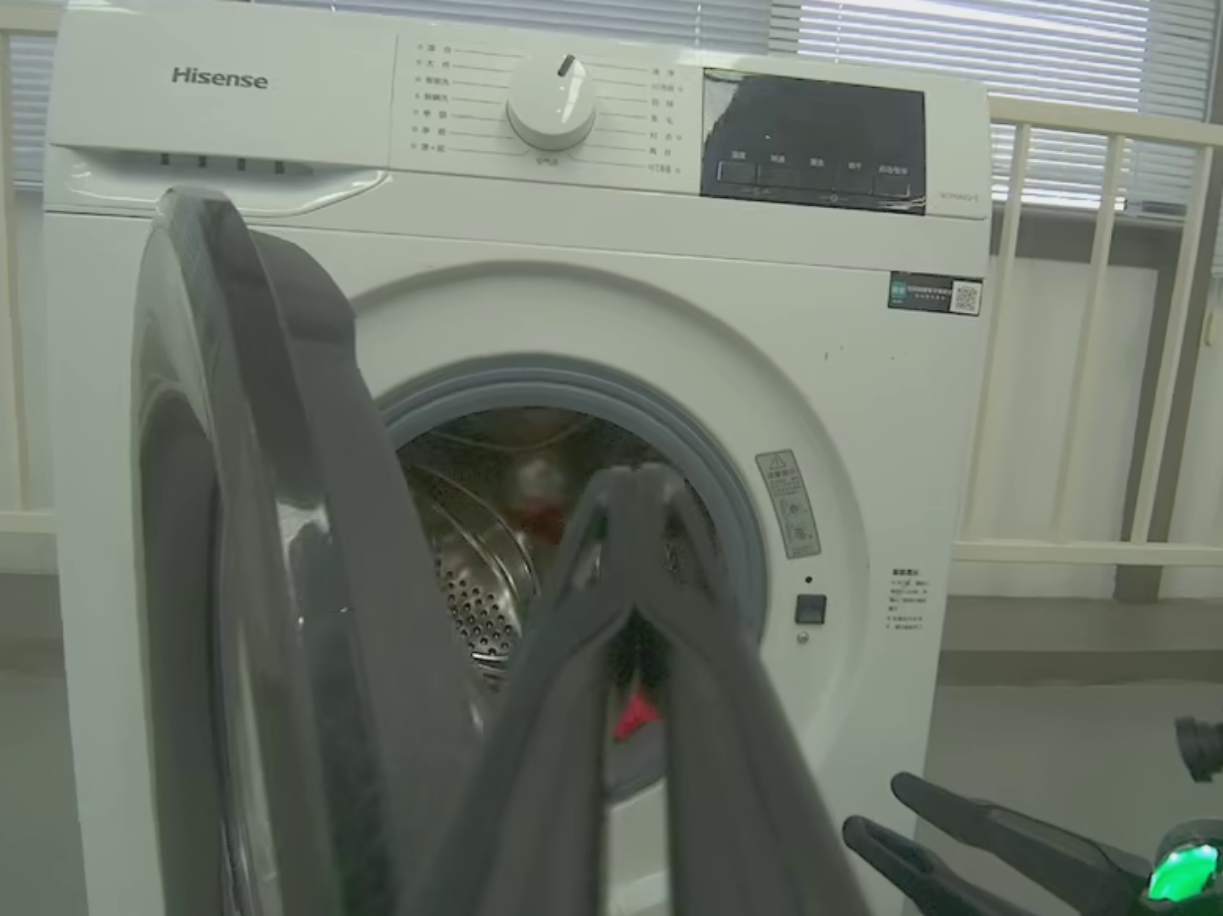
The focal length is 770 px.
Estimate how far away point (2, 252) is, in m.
1.105
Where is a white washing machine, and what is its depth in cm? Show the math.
Location: (644, 241)
Endpoints: (56, 469), (960, 503)
Size in pixels = √((960 - 56)² + (503 - 469)²) = 905 px
Actual size ≈ 58.4 cm
Depth = focal length · actual size / size in pixels = 770 · 58.4 / 905 = 49.7 cm
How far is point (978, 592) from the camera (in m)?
1.707
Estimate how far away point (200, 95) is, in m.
0.440
